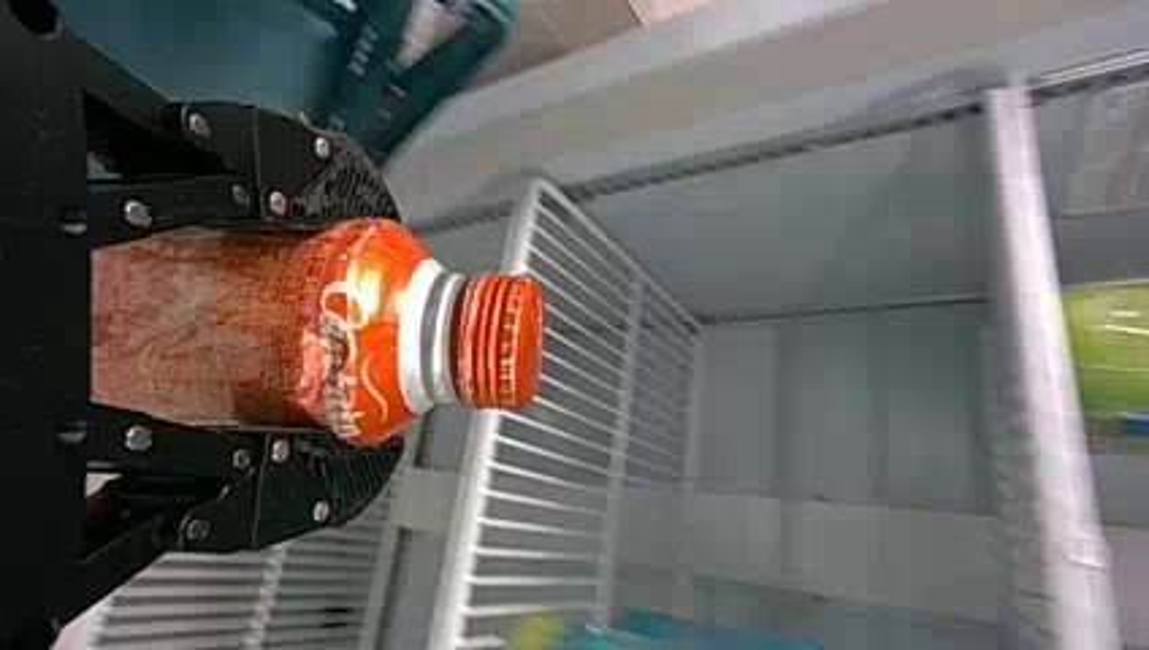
If you packed items into a bag while scanning the picture left to right, would the bottle @ (264, 329) go in after the orange cap @ (499, 310)?
Answer:
no
Nudge the bottle @ (264, 329) a little leftward in the picture: are the orange cap @ (499, 310) and the bottle @ (264, 329) then closer together or further apart?
Answer:
further apart
